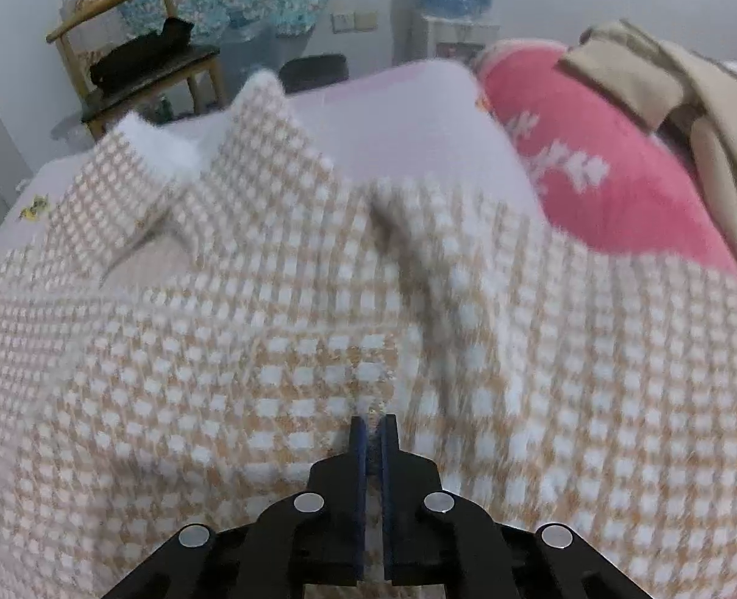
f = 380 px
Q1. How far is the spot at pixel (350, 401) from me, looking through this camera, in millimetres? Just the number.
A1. 118

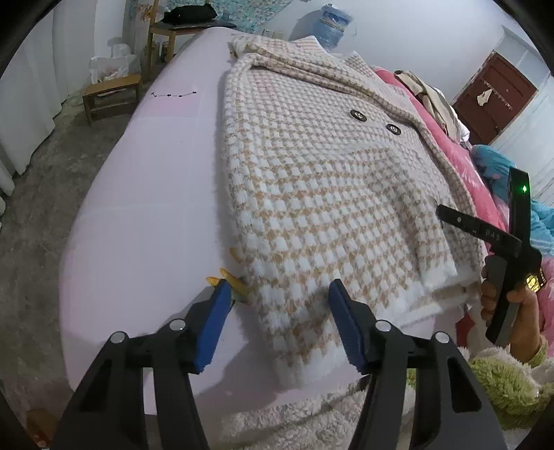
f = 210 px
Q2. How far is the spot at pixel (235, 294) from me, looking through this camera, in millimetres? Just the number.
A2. 112

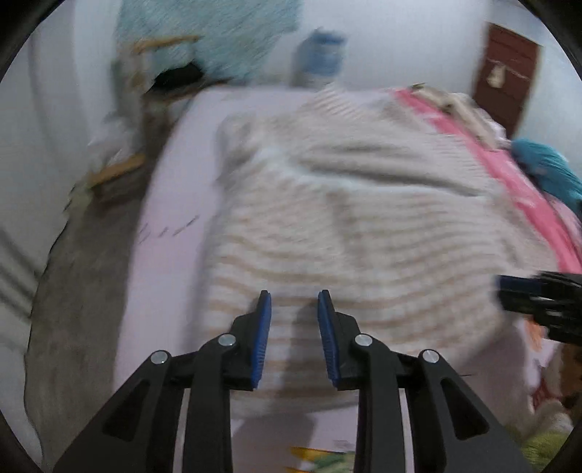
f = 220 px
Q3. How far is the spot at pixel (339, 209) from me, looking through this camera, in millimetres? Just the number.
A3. 161

